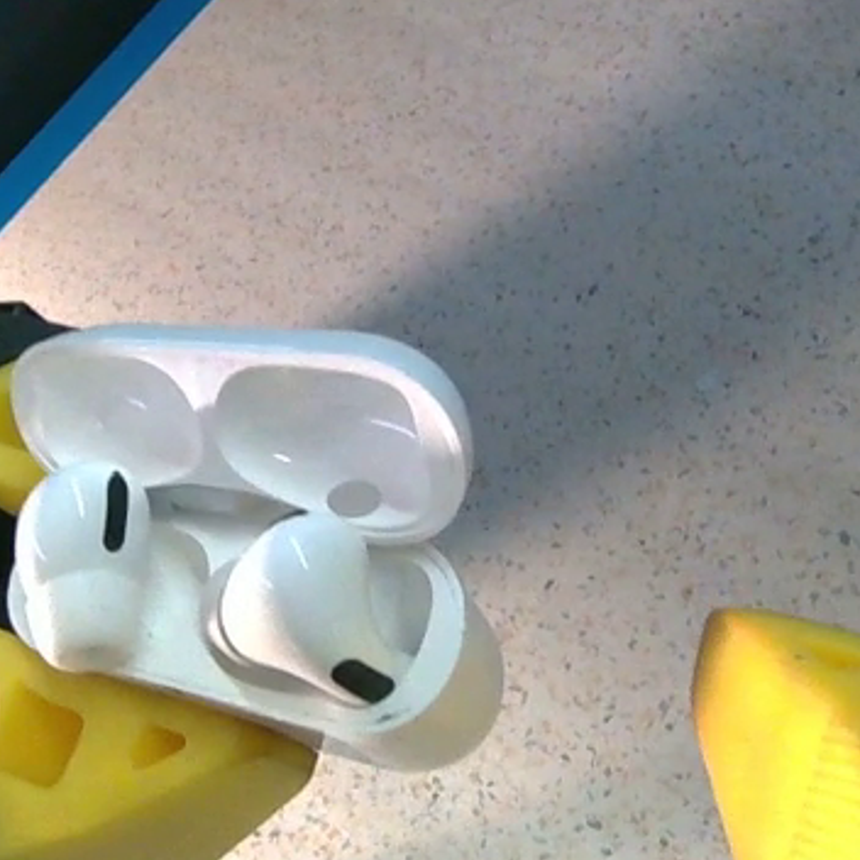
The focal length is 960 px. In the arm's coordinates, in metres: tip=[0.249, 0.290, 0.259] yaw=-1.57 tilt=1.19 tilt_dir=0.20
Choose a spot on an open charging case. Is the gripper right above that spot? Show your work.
Open charging case: at (401, 695)
Spot straight below the gripper: (387, 692)
Error right in the image ≈ 0.000 m
Error up in the image ≈ 0.001 m
Image right, in the arm's axes = (cos(yaw), sin(yaw)) = (cos(-1.57), sin(-1.57)) = (0.001, -1.000)
Image up, in the arm's axes = (-sin(yaw), cos(yaw)) = (1.000, 0.001)
Move = error right × image right + error up × image up = 0.000 × (0.001, -1.000) + 0.001 × (1.000, 0.001) = (0.001, 0.000) m
Goal = tip + move = (0.249, 0.290) + (0.001, 0.000) = (0.250, 0.290) m
Length of the move = √(0.001² + 0.000²) = 0.001 m
Lined up (within 0.02 m)? 0.001 < 0.02, so yes
